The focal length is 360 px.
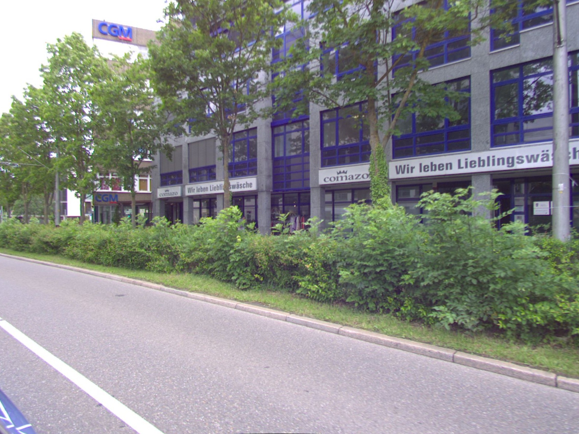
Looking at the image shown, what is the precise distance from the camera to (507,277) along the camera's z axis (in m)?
4.49

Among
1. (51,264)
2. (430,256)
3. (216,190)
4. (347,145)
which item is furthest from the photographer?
(216,190)

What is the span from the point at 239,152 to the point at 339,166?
30.1ft

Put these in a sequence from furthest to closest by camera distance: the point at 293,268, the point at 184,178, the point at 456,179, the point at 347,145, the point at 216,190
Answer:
the point at 184,178
the point at 216,190
the point at 347,145
the point at 456,179
the point at 293,268

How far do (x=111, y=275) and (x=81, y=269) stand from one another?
214 centimetres

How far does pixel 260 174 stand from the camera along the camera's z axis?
67.8 ft

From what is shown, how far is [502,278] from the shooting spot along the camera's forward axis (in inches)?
170

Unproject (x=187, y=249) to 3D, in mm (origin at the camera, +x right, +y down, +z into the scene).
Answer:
(-2487, 777, 8775)

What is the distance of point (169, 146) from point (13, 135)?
23096mm

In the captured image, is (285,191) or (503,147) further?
(285,191)

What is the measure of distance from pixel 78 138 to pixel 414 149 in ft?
80.9

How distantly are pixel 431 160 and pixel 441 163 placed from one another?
0.41 metres

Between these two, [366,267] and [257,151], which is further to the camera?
[257,151]

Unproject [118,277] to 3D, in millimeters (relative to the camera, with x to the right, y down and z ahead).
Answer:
(-4521, 1562, 9426)

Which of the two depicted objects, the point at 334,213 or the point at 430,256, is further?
the point at 334,213

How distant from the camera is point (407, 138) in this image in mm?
15381

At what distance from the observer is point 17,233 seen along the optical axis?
17.5 m

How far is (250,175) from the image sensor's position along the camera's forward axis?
21353 mm

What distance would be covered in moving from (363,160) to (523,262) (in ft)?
40.5

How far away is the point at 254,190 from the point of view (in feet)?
67.9

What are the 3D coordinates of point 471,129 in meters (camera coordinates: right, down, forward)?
(6.86, -3.21, 13.78)

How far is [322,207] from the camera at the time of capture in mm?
18187

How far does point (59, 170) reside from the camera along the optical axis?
2787cm
